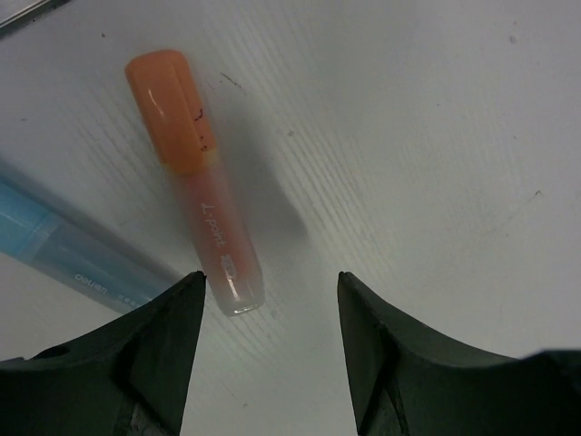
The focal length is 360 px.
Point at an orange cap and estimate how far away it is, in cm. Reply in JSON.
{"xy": [160, 79], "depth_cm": 13.4}
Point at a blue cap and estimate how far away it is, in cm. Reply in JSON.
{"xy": [23, 215], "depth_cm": 13.8}
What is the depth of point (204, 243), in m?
0.158
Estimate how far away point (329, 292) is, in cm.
19.0
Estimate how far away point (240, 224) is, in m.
0.166
